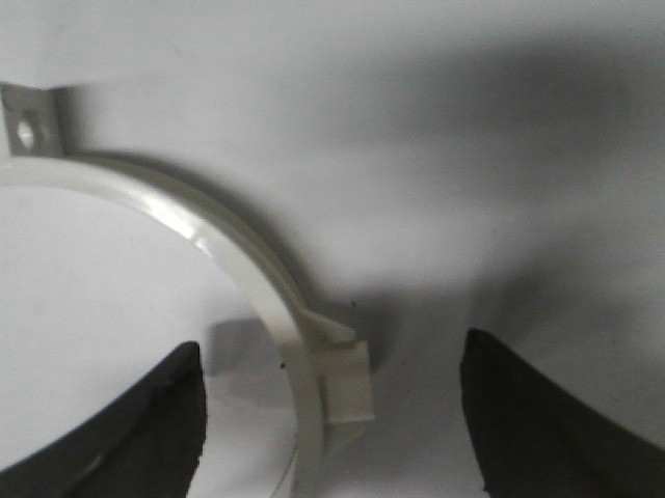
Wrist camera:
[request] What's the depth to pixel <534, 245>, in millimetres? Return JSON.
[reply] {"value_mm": 129}
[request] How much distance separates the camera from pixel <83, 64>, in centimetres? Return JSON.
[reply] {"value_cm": 12.3}
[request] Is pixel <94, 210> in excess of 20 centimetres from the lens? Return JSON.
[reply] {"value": false}
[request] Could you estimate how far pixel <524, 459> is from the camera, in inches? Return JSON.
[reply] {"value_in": 3.4}
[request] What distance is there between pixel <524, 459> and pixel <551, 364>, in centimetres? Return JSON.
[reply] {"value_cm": 5.4}
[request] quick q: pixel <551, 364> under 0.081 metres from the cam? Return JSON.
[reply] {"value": false}
